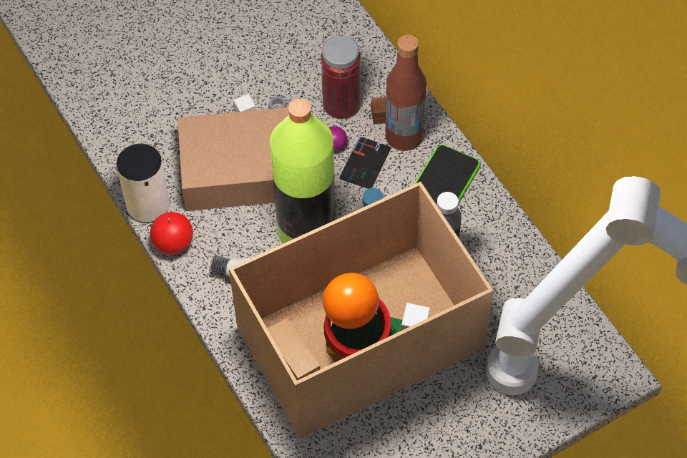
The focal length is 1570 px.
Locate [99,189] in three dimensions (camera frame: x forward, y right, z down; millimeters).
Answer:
(3281, -509, -83)

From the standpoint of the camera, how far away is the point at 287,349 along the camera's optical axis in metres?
2.23

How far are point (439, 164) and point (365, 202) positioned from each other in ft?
0.75

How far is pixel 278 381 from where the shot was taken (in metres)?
2.15

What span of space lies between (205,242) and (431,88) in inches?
46.03

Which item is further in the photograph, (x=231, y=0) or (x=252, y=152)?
(x=231, y=0)

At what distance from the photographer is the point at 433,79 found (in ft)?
11.23

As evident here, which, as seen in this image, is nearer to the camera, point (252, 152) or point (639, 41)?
point (252, 152)

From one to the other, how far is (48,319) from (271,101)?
882 millimetres

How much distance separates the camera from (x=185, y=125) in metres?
2.40

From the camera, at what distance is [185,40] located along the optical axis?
8.411 feet

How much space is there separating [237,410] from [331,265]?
824 millimetres

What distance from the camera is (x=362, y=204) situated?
2.25m

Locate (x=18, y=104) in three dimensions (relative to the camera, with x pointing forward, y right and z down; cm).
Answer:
(339.8, -70.4, -26.9)

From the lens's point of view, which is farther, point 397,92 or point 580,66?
point 580,66

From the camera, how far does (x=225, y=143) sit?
93.62 inches

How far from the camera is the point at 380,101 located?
245.8 cm

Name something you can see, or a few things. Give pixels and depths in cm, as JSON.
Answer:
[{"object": "box", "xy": [227, 158], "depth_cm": 236.3}]
